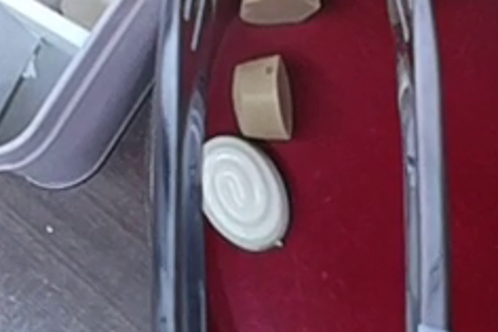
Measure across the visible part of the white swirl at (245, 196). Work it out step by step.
Actual size ≈ 3.3 cm
Opposite edges: (245, 142), (245, 248)
Size in the image = 248 - 142 = 106 px
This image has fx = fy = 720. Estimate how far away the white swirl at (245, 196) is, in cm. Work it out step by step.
Depth = focal length × actual size / size in the image = 720 × 3.3 / 106 = 22.4 cm
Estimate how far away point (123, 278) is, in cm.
23.8
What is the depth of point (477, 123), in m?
0.230
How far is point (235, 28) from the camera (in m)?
0.236
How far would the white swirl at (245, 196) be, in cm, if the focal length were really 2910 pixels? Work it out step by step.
Depth = focal length × actual size / size in the image = 2910 × 3.3 / 106 = 90.6 cm
